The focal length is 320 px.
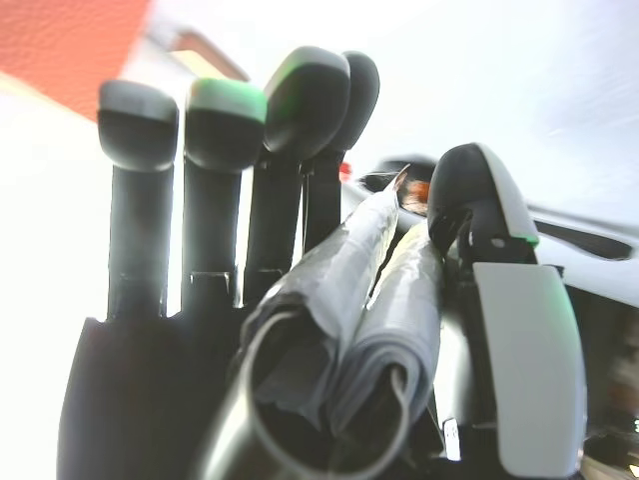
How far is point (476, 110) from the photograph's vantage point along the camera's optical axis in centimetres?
20.4

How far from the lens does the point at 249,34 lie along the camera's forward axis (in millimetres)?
221

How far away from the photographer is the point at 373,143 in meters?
0.33

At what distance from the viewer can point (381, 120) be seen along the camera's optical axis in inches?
10.76

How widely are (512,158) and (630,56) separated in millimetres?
125

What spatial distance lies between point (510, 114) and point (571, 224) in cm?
18.1

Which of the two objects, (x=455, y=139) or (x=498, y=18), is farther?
(x=455, y=139)

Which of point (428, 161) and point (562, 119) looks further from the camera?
point (428, 161)

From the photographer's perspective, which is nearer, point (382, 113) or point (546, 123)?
point (546, 123)

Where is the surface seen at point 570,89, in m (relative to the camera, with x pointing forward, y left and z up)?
(0.153, -0.127, 0.085)

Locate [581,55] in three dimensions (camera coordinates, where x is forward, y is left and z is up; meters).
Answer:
(0.132, -0.116, 0.090)

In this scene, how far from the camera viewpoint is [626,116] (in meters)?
0.15

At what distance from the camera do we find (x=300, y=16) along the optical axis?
183 mm

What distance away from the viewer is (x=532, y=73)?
6.09 inches

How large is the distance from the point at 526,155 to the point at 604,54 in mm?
110

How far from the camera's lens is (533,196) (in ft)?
0.95

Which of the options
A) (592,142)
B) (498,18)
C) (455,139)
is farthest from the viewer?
(455,139)

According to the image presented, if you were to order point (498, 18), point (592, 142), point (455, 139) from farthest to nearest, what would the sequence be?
point (455, 139) → point (592, 142) → point (498, 18)

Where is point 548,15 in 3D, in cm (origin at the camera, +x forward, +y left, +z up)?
(12.1, -9.3, 9.9)

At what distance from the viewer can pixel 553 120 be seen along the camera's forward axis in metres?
0.18

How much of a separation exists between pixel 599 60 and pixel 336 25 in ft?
0.43

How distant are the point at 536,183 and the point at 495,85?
0.13 m

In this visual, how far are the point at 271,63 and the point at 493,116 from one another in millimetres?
171
